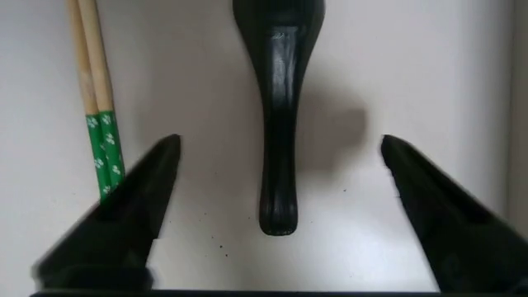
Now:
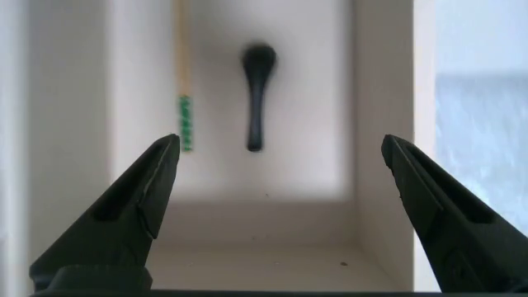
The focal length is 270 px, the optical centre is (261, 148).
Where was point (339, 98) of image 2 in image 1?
[464, 88]
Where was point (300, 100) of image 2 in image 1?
[374, 98]
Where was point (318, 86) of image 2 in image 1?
[414, 62]
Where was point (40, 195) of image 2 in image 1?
out of view
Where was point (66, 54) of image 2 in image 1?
out of view
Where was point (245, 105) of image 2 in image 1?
[247, 117]
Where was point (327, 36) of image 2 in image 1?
out of view
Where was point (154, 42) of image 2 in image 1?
out of view
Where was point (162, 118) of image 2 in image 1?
[61, 161]
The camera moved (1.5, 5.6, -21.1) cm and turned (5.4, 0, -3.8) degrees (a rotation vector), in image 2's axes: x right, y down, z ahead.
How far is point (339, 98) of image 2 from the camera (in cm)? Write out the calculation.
In image 1: (464, 88)
Lens distortion: small
Without the rotation = (464, 88) rotated by (-5.4, 0, 3.8) degrees = (464, 128)
Shift in x = 464 - 339 = 125 px
Pixels from centre = 464 - 261 = 203 px
Depth = (focal length · move right - pixels from centre · move ahead) / shift = (270 · 1.5 - 203 · (-21.1)) / 125 = (405 - (-4283.3)) / 125 = 4688.3 / 125 = 37.5 cm
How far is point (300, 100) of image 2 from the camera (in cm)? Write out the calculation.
In image 1: (374, 98)
Lens distortion: small
Without the rotation = (374, 98) rotated by (-5.4, 0, 3.8) degrees = (375, 131)
Shift in x = 375 - 300 = 75 px
Pixels from centre = 375 - 261 = 114 px
Depth = (focal length · move right - pixels from centre · move ahead) / shift = (270 · 1.5 - 114 · (-21.1)) / 75 = (405 - (-2405.4)) / 75 = 2810.4 / 75 = 37.5 cm
